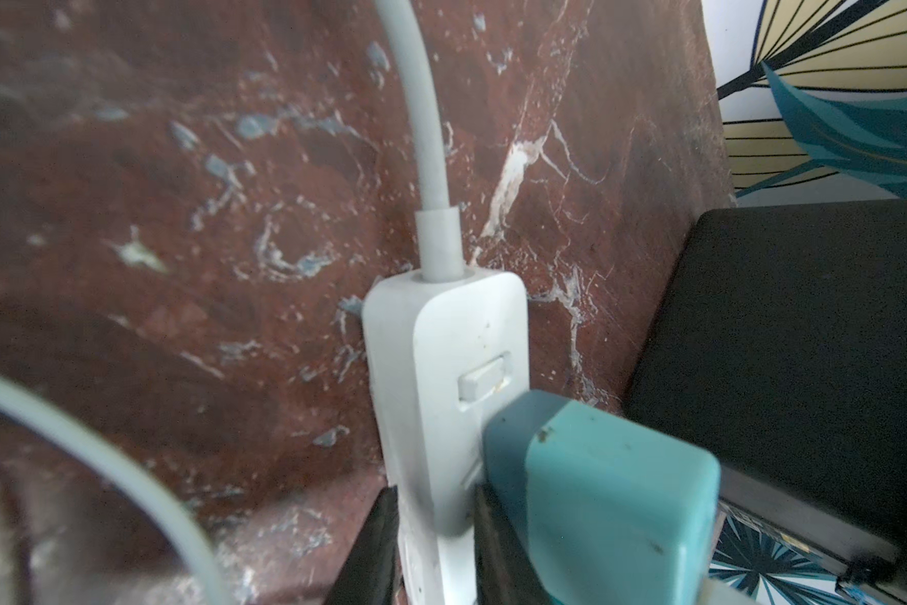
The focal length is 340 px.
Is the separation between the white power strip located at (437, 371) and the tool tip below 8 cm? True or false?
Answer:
true
